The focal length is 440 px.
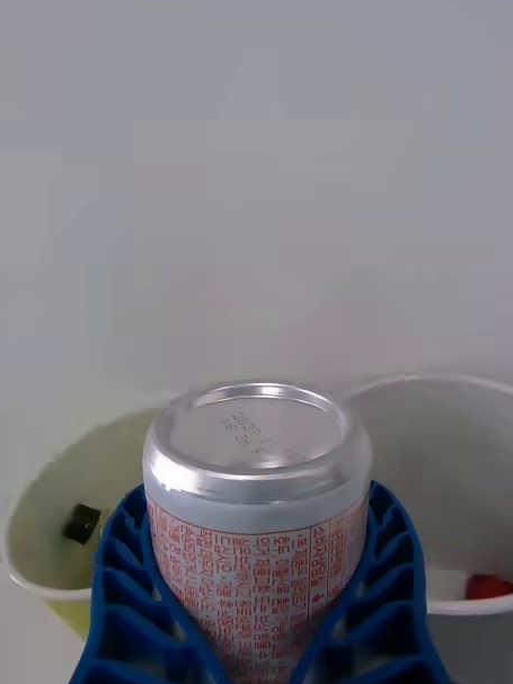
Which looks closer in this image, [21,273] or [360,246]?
[360,246]

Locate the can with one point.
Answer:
[254, 538]

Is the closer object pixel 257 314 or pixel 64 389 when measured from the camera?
pixel 257 314

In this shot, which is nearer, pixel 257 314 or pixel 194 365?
pixel 257 314

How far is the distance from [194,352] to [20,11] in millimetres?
284

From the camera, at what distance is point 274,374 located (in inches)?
16.19

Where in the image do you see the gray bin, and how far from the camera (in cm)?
(486, 610), 20.9 cm

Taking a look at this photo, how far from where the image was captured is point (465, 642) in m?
0.232

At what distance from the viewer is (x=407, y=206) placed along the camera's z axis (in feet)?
1.054

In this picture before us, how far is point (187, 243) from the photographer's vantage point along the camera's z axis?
362 millimetres

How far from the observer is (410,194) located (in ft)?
1.042

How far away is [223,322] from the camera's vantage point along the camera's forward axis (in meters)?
0.392

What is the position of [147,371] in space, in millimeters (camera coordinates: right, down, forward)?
(-106, 28, 431)

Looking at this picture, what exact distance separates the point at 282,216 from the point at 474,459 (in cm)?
26.4

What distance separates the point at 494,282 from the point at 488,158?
0.092 meters

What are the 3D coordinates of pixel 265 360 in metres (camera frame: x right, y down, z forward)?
(0.008, 0.016, 0.405)

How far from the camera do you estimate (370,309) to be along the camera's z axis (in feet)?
1.195

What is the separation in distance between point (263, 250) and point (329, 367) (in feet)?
0.400

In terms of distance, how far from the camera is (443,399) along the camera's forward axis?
1.243ft
